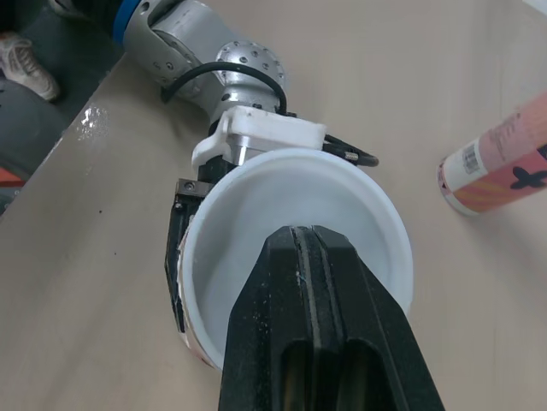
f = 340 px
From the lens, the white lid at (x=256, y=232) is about 10.2 centimetres away.
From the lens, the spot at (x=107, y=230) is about 22.3 centimetres away.
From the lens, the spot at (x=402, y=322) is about 6.4 centimetres away.
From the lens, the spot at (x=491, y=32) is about 44.6 centimetres away.
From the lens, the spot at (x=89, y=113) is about 25.0 centimetres away.
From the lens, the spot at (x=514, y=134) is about 25.6 centimetres away.
